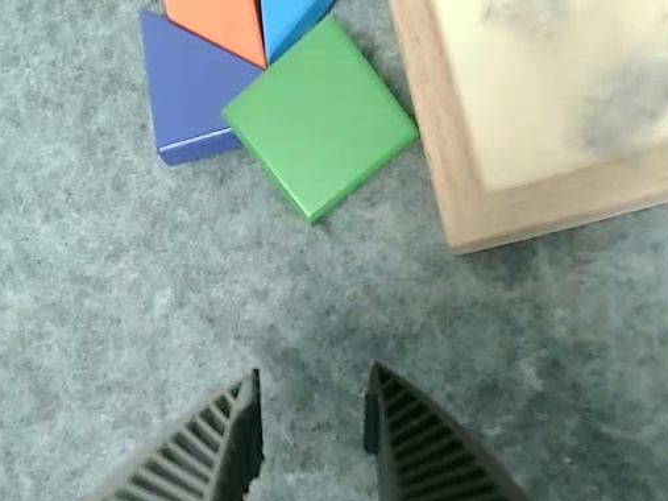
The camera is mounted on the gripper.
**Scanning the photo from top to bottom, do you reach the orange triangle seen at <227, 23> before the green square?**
Yes.

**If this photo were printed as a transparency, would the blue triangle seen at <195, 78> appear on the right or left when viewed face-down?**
Right.

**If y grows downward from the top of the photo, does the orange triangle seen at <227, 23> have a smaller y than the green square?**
Yes.

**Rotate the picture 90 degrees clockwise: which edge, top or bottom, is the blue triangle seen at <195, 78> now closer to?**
Top.

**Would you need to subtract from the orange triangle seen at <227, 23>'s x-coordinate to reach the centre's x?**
No.

